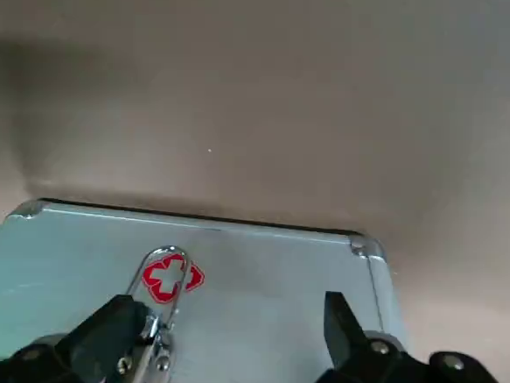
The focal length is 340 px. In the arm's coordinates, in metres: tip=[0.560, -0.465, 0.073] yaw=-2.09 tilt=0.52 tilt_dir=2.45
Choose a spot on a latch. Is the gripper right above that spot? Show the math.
Latch: at (156, 330)
Going straight down, the gripper lands at: (247, 200)
Offset right in the picture ≈ -0.028 m
Offset up in the picture ≈ -0.001 m
Picture right, in the arm's axes = (cos(yaw), sin(yaw)) = (cos(-2.09), sin(-2.09)) = (-0.496, -0.868)
Picture up, in the arm's axes = (-sin(yaw), cos(yaw)) = (0.868, -0.496)
Move = offset right × picture right + offset up × picture up = -0.028 × (-0.496, -0.868) + (-0.001) × (0.868, -0.496) = (0.013, 0.025) m
New position = tip + move = (0.560, -0.465) + (0.013, 0.025) = (0.573, -0.440) m
Distance to move = √(0.013² + 0.025²) = 0.028 m
Lined up (within 0.02 m)? 0.028 ≥ 0.02, so no
